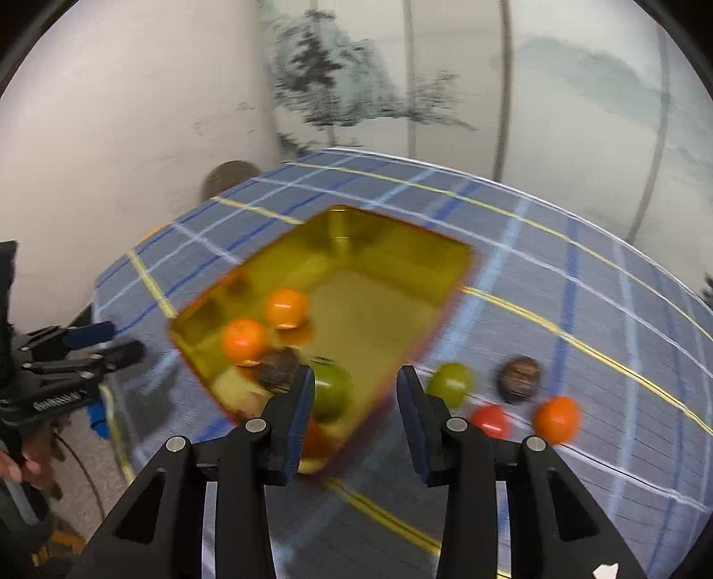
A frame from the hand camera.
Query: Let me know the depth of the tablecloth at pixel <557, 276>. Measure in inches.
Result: About 10.6 inches.
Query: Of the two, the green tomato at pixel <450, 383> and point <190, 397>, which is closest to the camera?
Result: The green tomato at pixel <450, 383>.
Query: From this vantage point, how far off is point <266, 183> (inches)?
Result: About 20.9 inches.
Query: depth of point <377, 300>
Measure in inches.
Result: About 10.4 inches.
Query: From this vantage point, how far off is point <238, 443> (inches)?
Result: About 2.6 inches.
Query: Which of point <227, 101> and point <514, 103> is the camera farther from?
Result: Point <227, 101>.
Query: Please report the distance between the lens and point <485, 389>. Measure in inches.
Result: About 7.4 inches.
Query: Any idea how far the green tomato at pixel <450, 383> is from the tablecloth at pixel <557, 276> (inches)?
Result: About 9.2 inches.
